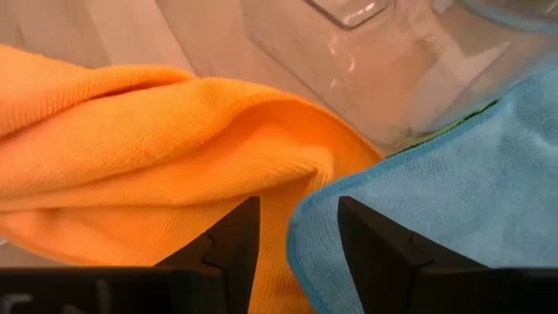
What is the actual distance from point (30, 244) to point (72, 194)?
0.032 metres

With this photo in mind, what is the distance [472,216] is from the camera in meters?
0.127

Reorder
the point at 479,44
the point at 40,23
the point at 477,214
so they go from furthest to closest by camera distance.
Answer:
the point at 40,23 → the point at 479,44 → the point at 477,214

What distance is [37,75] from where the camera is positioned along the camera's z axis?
0.481 ft

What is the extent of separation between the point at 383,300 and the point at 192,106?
115 millimetres

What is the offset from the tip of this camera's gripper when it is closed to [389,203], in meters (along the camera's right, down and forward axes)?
(0.041, 0.002, 0.020)

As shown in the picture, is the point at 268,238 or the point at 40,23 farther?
the point at 40,23

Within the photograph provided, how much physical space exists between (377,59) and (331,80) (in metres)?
0.034

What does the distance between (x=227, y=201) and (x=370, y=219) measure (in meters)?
0.082

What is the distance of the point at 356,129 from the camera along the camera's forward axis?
167 mm

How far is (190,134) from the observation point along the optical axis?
0.141m

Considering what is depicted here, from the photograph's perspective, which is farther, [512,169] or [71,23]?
[71,23]

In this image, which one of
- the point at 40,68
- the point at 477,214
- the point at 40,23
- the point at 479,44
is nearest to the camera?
the point at 477,214

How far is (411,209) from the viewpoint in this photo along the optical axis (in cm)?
12.8

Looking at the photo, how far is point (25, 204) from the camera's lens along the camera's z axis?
0.468ft

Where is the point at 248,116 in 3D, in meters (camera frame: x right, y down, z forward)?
(-0.013, -0.021, 0.143)

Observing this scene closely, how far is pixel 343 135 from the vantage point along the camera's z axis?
0.148m

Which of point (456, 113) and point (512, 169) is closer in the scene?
point (512, 169)

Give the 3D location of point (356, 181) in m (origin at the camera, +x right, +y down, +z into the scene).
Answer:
(0.037, 0.011, 0.131)

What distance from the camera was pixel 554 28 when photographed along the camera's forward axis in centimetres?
18.2

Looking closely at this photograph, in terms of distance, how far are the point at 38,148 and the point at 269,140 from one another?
111 millimetres

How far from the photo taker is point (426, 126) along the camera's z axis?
165 millimetres

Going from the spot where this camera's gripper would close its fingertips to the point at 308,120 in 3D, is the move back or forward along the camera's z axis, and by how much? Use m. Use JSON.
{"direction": "forward", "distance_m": 0.037}

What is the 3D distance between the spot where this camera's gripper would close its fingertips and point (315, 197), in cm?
1.9

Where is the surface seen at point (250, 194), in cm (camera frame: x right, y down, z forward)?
(-1.2, 1.8, 14.3)

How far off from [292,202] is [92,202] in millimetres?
103

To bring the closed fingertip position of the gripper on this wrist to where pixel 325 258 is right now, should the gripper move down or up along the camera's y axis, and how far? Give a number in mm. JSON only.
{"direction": "down", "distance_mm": 24}
